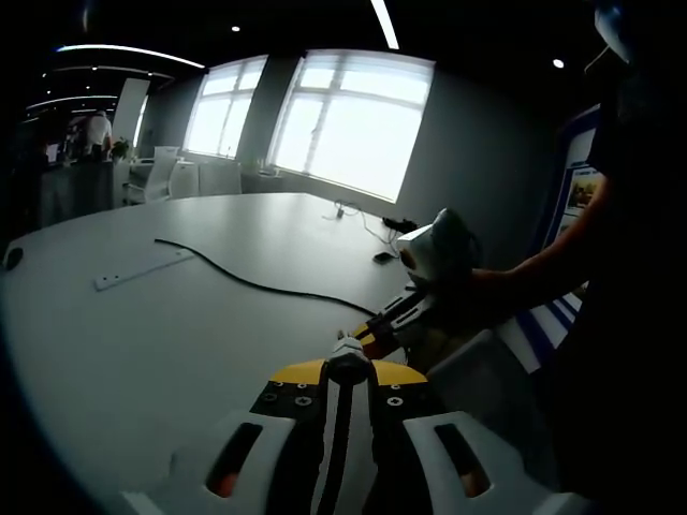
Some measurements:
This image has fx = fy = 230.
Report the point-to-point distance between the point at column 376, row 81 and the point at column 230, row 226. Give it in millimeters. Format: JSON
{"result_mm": 2525}
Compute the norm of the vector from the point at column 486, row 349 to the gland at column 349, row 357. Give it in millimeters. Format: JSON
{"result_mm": 261}
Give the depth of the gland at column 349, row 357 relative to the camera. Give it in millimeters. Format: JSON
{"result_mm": 111}
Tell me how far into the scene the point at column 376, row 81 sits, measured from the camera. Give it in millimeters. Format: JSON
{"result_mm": 2080}
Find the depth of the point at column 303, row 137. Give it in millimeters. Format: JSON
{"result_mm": 2599}
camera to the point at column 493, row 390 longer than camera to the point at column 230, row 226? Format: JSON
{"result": false}
